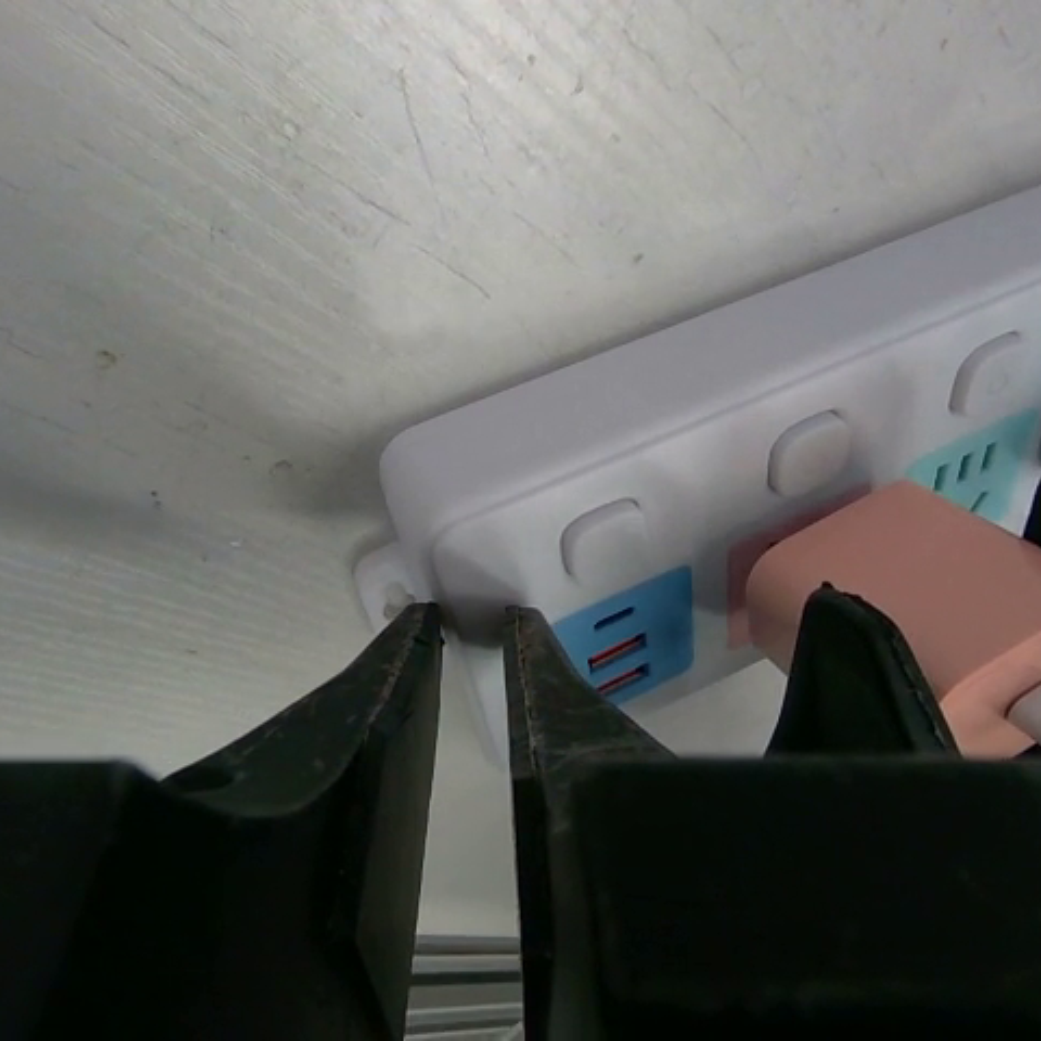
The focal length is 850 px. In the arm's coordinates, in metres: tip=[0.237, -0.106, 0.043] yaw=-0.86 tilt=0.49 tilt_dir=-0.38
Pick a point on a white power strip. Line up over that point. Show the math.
White power strip: pixel (612, 493)
Going straight down, the gripper lands at: (471, 624)
Gap right in the picture ≈ 0.025 m
Gap up in the picture ≈ 0.022 m
Picture right, in the arm's axes = (cos(yaw), sin(yaw)) = (cos(-0.86), sin(-0.86)) = (0.652, -0.758)
Picture up, in the arm's axes = (-sin(yaw), cos(yaw)) = (0.758, 0.652)
Move = gap right × picture right + gap up × picture up = 0.025 × (0.652, -0.758) + 0.022 × (0.758, 0.652) = (0.033, -0.005) m
Target = tip + move = (0.237, -0.106) + (0.033, -0.005) = (0.270, -0.111) m
Distance to move = √(0.033² + (-0.005)²) = 0.033 m
Lined up already (within 0.02 m)? 0.033 ≥ 0.02, so no
